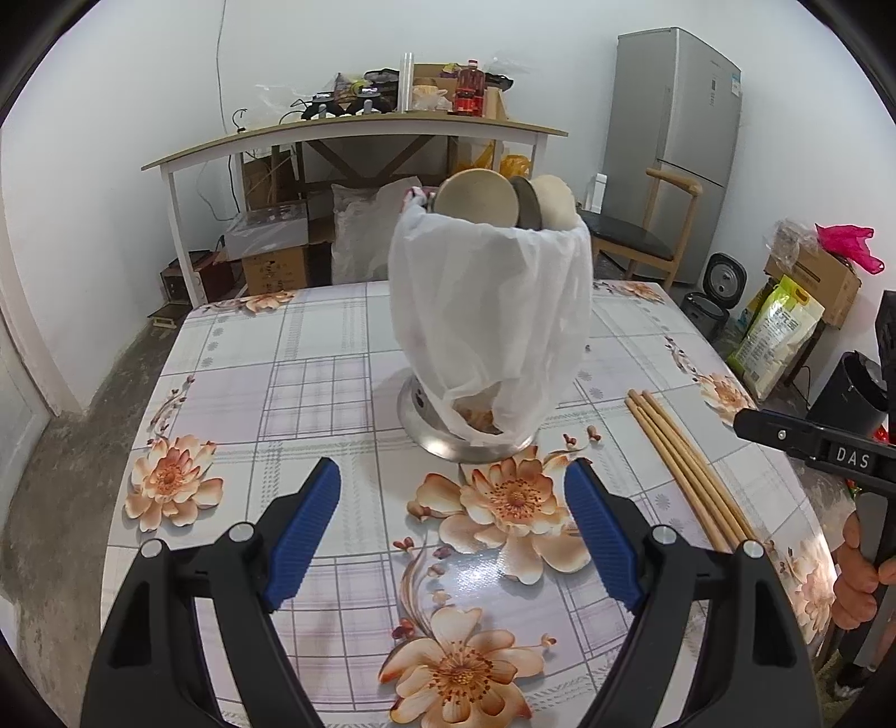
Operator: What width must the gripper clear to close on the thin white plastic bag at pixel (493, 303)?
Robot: 11.5 centimetres.
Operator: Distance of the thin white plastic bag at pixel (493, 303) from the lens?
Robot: 16.2 centimetres.
